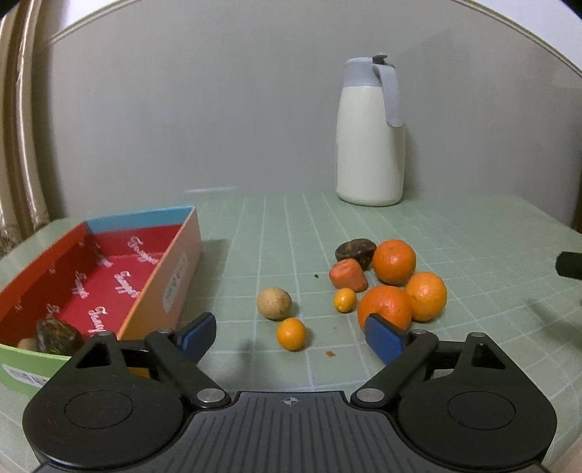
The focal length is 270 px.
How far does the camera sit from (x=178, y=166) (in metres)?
0.547

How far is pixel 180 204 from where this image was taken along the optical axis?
0.550 metres

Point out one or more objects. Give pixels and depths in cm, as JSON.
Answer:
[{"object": "small kumquat", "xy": [291, 333], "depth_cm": 17.7}, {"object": "tan nut-like fruit", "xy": [274, 302], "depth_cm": 20.2}, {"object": "green mat", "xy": [473, 255], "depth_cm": 29.5}]

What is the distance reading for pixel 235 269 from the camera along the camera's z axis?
28.9 centimetres

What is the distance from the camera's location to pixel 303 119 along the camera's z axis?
0.517 meters

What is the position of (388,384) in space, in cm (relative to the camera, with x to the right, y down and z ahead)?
(2.7, 3.6, 6.5)

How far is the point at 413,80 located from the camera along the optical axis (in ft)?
1.559

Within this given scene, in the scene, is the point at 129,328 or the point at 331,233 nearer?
the point at 129,328

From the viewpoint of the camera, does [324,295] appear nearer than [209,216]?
Yes

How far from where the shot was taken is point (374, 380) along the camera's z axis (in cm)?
6.7

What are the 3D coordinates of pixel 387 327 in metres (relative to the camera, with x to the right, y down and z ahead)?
(0.044, 0.035, 0.116)

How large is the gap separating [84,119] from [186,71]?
0.980ft

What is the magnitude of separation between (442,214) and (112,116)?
2.419 ft

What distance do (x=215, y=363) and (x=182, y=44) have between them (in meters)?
0.613

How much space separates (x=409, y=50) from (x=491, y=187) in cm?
41.8

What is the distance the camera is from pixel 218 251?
330mm

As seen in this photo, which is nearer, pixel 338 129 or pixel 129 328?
pixel 129 328

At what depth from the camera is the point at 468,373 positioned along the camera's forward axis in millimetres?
62
